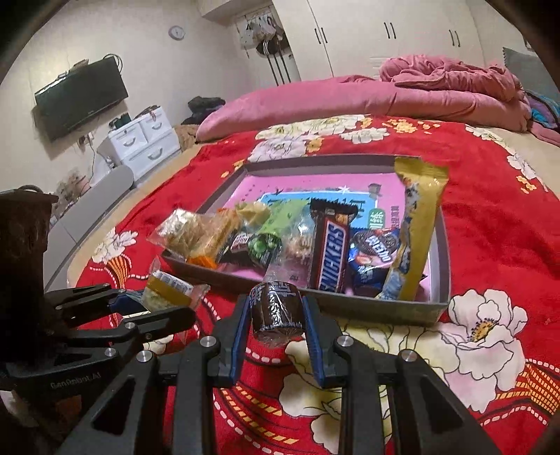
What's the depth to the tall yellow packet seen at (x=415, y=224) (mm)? Roughly 109 millimeters.
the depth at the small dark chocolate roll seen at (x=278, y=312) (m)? About 0.10 meters.
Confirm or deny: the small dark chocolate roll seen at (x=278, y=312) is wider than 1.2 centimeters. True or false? true
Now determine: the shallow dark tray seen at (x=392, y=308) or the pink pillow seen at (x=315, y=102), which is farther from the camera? I think the pink pillow.
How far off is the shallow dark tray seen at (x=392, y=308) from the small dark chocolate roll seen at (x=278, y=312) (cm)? 8 centimeters or so.
